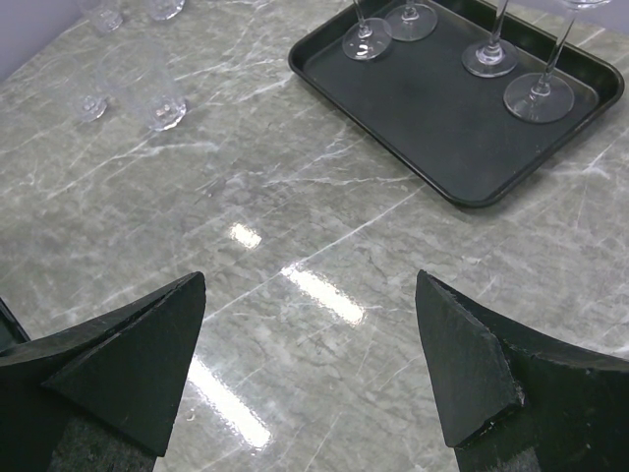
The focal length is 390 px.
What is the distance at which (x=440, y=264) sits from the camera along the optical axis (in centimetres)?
37.9

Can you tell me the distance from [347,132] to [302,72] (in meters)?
0.111

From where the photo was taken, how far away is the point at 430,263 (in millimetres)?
382

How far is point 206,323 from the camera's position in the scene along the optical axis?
40.0 cm

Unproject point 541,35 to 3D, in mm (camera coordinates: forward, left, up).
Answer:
(450, -258, 234)

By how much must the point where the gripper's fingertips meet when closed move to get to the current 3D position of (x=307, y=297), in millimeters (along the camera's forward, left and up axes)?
(242, 10, -46)

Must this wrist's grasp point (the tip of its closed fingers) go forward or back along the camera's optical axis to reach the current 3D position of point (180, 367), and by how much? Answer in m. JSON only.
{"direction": "back", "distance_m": 0.026}

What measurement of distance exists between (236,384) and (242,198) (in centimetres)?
20.8

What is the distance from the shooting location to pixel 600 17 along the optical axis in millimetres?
459

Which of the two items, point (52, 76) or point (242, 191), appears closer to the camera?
point (242, 191)

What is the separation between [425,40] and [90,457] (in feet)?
1.836

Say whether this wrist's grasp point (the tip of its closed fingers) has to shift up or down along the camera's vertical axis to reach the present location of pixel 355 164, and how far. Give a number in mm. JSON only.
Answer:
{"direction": "up", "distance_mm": 99}

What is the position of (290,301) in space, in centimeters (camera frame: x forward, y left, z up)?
(39.3, 3.2, -6.8)

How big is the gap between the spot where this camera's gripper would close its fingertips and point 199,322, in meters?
0.043

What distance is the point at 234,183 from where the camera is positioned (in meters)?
0.471

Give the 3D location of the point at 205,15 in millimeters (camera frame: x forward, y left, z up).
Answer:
(633, 192, 362)

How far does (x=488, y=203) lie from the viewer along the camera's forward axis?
375 mm

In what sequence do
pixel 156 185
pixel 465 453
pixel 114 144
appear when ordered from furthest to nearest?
pixel 114 144 → pixel 156 185 → pixel 465 453

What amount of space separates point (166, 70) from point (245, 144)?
0.198m

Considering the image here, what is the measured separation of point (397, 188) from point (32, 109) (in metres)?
0.604

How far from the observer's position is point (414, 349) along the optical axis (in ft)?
1.148

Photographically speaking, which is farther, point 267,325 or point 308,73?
point 308,73

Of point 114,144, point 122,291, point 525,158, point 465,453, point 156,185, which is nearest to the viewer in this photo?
point 465,453

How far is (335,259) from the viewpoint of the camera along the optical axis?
403 millimetres

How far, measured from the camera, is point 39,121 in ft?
1.971

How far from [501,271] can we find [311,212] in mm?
204

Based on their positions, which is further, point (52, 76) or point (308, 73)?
point (52, 76)
